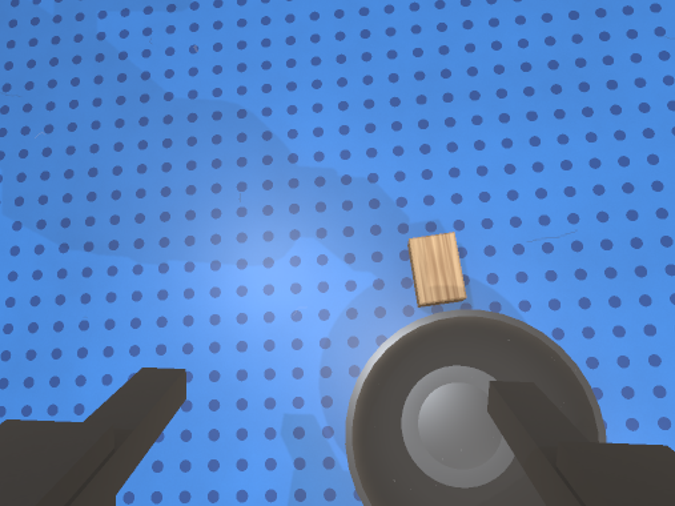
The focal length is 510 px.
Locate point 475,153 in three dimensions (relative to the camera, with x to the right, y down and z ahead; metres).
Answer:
(0.075, -0.054, 0.274)

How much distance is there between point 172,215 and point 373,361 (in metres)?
0.143

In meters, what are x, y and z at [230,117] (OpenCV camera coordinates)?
(-0.061, -0.078, 0.292)

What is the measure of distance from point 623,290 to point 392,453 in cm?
14.1

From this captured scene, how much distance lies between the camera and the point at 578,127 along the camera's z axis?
27.2 cm

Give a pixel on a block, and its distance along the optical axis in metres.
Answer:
(436,269), 0.246 metres

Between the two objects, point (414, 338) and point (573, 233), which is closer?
point (414, 338)

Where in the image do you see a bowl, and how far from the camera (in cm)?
(444, 418), 24.6 cm

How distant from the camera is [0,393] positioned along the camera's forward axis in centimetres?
27.3

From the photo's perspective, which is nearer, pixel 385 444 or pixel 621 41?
pixel 385 444

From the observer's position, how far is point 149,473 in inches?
10.17

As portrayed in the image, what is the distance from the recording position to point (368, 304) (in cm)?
26.4

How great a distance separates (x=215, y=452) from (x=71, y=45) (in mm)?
255

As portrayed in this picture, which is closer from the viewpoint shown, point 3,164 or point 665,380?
point 665,380

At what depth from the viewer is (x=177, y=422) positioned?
0.262 metres

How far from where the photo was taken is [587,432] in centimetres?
21.3

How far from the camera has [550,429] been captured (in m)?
0.129

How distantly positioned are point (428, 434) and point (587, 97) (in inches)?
7.77

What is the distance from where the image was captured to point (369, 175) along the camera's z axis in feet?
0.911
